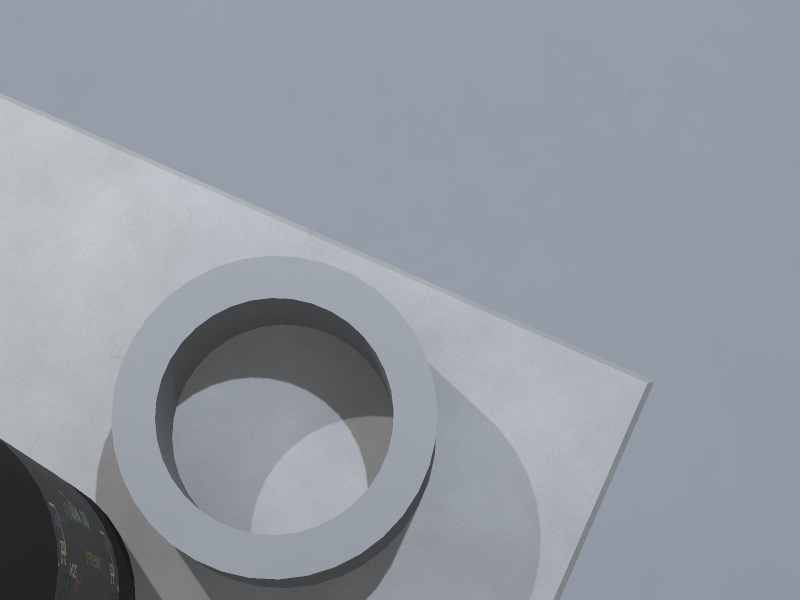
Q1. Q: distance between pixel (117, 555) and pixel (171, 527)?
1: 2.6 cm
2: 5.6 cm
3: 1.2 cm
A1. 1

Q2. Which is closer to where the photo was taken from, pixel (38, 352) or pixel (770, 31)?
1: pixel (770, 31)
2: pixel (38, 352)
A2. 2

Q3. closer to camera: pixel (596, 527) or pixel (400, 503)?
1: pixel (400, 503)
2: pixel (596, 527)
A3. 1

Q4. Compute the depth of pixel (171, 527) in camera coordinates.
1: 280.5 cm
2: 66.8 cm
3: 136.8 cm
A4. 2

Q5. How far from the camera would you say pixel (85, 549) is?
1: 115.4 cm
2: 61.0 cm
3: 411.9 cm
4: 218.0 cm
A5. 2

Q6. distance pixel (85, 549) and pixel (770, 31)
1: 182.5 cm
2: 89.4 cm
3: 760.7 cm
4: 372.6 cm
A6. 2

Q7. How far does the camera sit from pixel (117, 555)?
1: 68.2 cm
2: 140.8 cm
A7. 1

